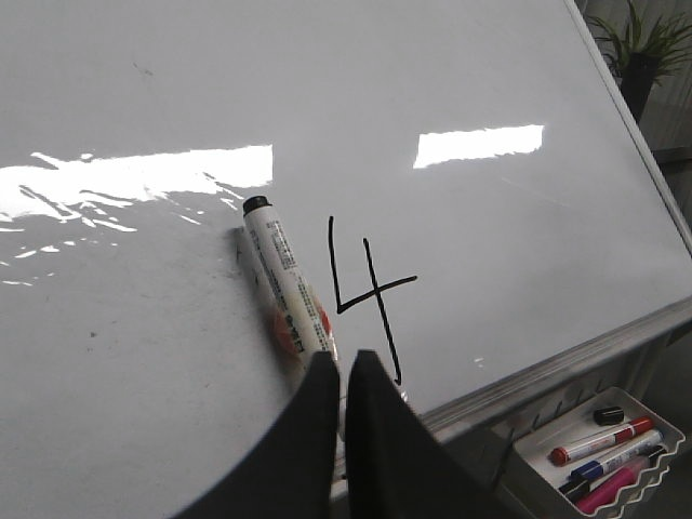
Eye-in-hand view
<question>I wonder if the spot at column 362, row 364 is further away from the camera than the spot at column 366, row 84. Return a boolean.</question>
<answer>False</answer>
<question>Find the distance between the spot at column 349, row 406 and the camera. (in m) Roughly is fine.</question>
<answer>0.10</answer>
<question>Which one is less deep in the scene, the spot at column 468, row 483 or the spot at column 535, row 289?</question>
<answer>spot at column 468, row 483</answer>
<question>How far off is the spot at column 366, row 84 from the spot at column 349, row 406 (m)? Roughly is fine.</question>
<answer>0.31</answer>
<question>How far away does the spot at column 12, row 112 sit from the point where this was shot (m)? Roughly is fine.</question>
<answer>0.24</answer>
